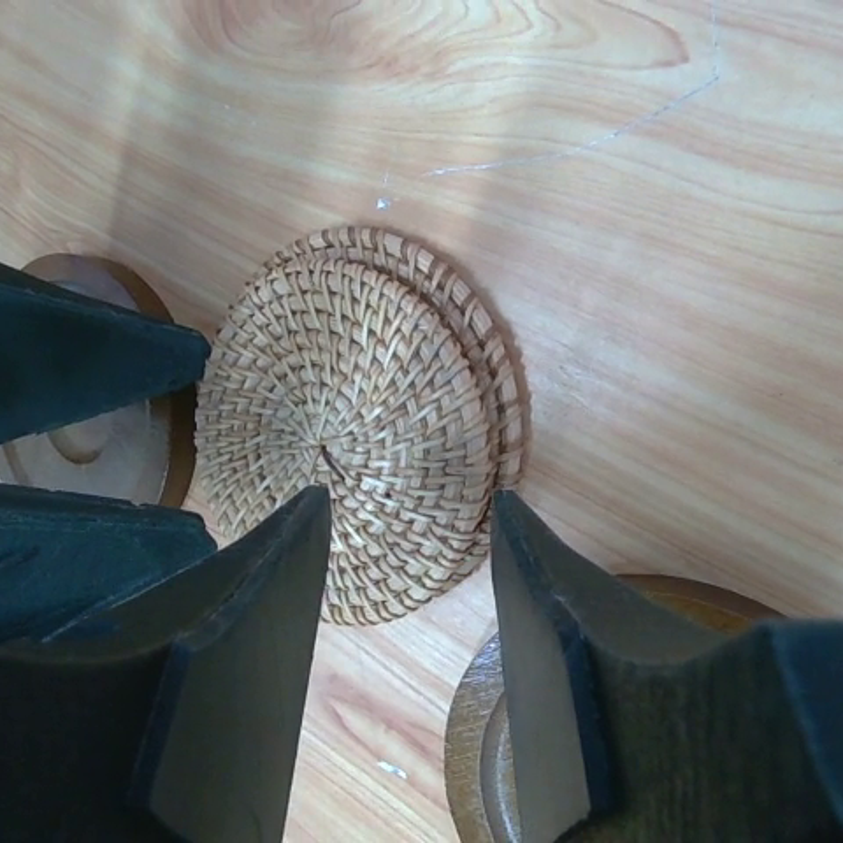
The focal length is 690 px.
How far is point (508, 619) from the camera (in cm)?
11.1
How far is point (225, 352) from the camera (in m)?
0.199
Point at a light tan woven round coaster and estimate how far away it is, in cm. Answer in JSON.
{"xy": [339, 385], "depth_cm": 18.0}
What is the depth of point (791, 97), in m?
0.135
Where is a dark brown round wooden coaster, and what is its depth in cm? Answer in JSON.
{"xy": [480, 750], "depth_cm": 17.7}
